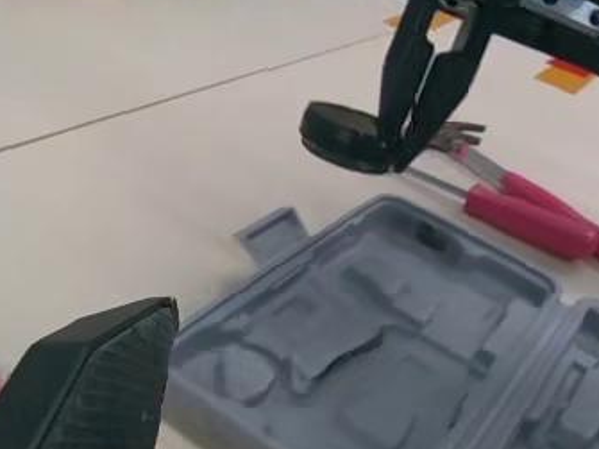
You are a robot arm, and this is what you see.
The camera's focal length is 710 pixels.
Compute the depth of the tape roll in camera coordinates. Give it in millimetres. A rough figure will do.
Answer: Around 311mm
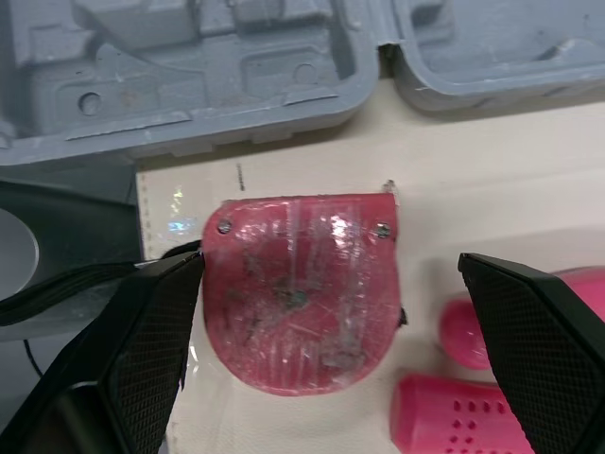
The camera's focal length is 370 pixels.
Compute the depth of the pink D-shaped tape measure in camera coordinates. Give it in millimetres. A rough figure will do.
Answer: Around 98mm
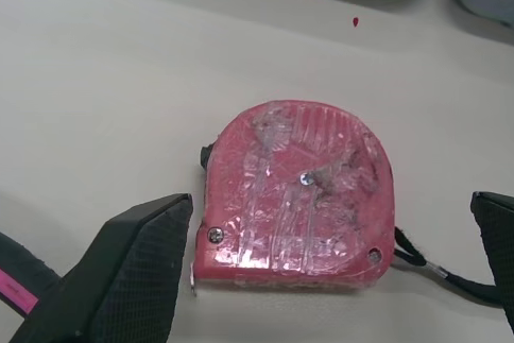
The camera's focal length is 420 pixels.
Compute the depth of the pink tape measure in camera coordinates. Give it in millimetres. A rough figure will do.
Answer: Around 116mm
